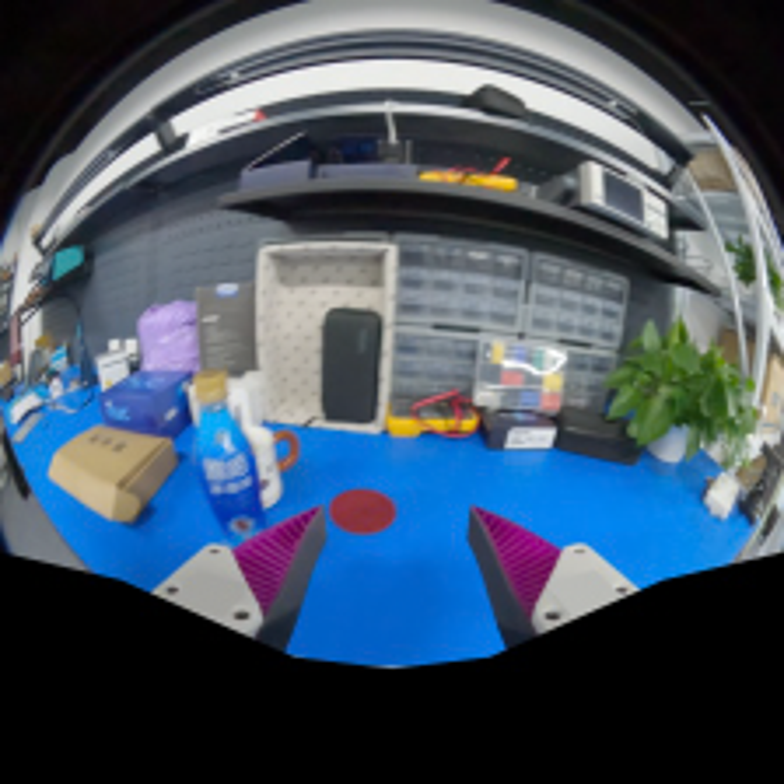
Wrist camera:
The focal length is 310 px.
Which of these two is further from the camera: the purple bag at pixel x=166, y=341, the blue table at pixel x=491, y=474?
The purple bag is farther.
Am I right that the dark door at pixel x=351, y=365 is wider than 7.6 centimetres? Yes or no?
Yes
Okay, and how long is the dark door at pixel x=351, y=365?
21.1 centimetres.
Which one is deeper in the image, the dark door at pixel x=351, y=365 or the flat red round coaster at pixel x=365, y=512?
The dark door lies farther out.
